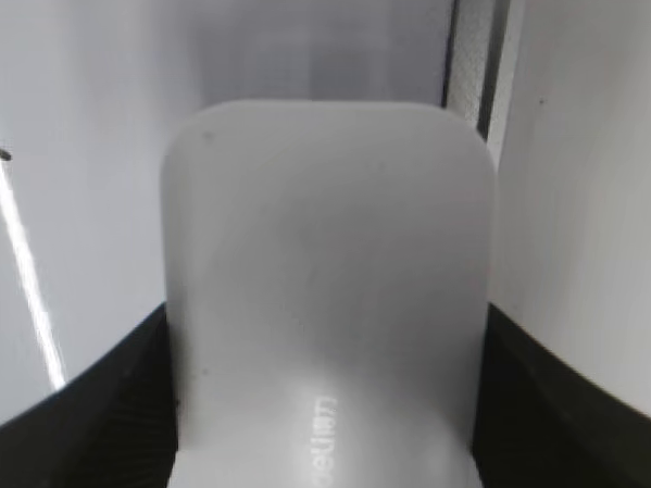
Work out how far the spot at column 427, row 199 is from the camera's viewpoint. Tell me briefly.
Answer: In this image, the depth of the spot at column 427, row 199 is roughly 9.6 centimeters.
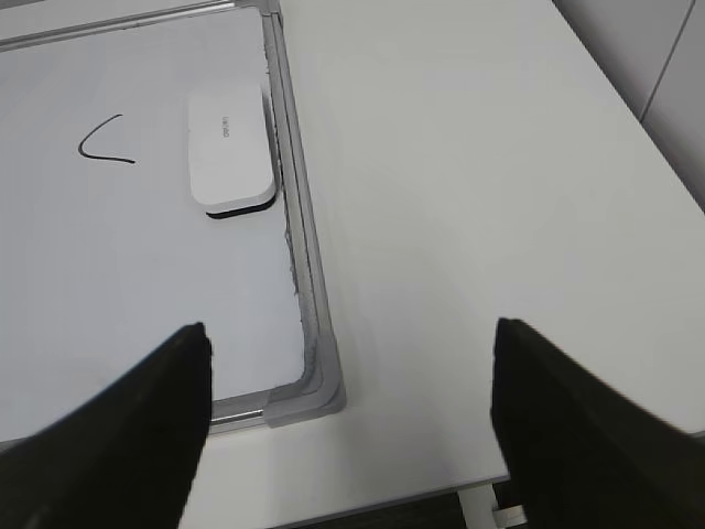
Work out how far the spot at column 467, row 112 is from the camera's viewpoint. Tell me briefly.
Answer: In this image, the depth of the spot at column 467, row 112 is roughly 46.1 centimeters.
